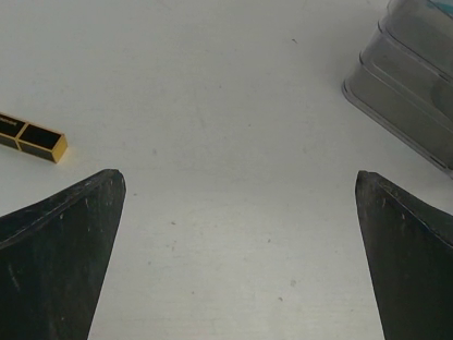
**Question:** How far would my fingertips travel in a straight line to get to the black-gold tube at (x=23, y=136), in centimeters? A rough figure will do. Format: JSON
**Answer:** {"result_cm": 33}

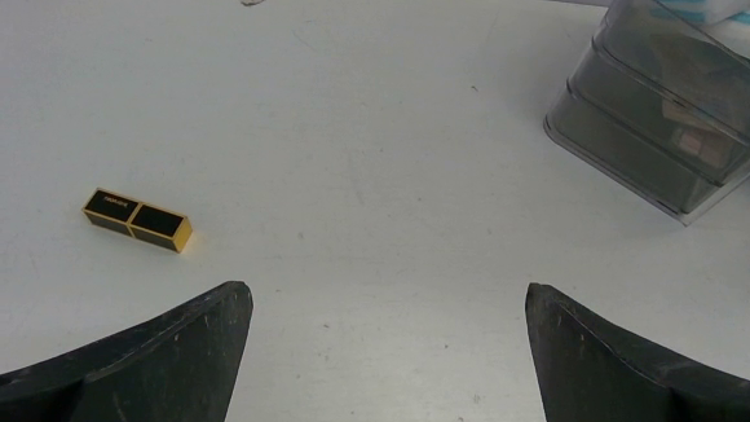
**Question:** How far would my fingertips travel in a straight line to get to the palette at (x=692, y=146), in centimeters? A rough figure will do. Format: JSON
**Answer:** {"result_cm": 41}

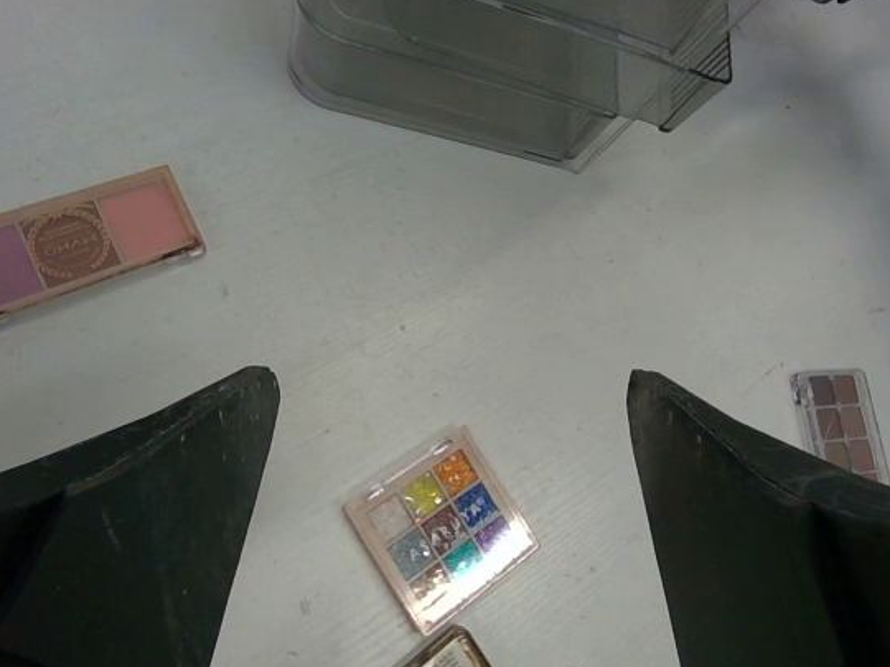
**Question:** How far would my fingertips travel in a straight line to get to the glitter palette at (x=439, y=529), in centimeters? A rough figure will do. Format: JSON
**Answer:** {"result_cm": 18}

